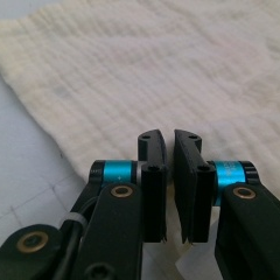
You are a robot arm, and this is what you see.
- Of the cloth located at (221, 88) and the spot at (8, 209), is the latter farther from the camera?
- no
- Of the spot at (40, 100) and the spot at (180, 65), is the latter farther from the camera?
- yes
- Of the spot at (110, 121) and the spot at (197, 100), is the latter farther from the camera?
- yes
- Of the spot at (94, 149) and the spot at (114, 101), is the latter farther from the camera?
- yes
